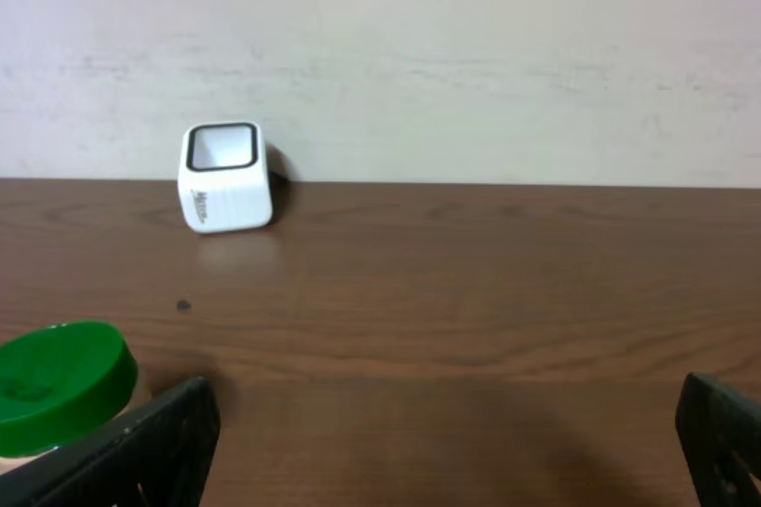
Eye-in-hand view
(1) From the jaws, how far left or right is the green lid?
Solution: Just about 175 mm left.
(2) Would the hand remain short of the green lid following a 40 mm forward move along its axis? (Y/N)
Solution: Y
